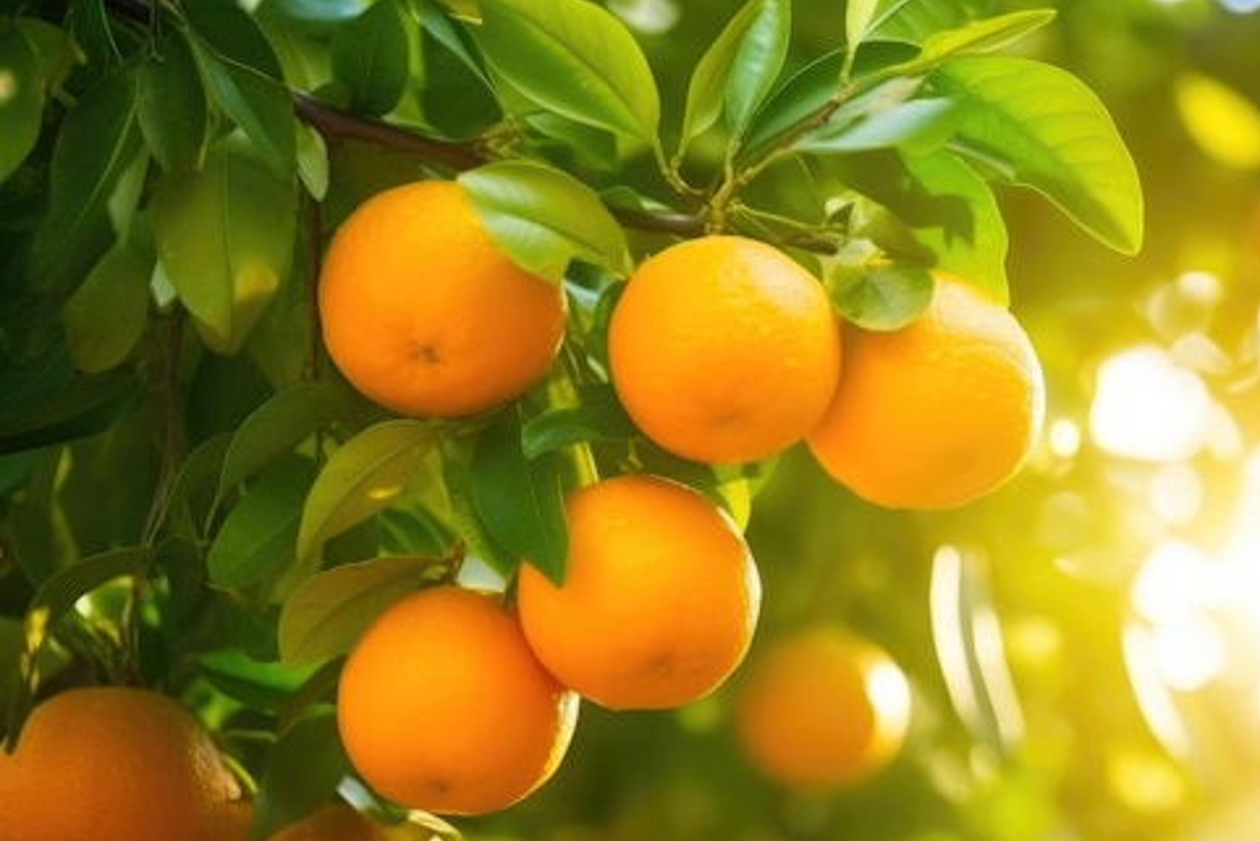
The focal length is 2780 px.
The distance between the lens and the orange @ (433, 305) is 806 millimetres.
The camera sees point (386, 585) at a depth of 883 millimetres.
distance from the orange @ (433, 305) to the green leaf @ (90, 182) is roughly 129 millimetres
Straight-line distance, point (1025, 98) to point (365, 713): 274 millimetres.
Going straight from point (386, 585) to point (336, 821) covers 111 millimetres.
